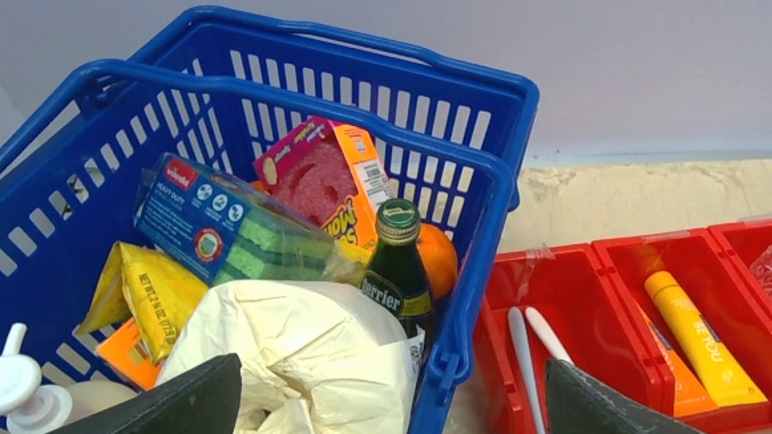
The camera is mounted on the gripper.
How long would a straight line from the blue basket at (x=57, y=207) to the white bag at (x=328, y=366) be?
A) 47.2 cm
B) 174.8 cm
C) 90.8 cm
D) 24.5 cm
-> D
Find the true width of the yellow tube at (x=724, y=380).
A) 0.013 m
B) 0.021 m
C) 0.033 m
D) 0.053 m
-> C
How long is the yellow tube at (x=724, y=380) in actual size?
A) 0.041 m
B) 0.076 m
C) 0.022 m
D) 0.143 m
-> D
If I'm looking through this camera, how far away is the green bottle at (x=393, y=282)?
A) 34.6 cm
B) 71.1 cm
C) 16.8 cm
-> A
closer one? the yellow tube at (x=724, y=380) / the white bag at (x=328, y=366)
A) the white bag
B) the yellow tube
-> A
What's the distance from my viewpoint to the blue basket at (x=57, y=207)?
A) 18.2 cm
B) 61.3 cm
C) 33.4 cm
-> C
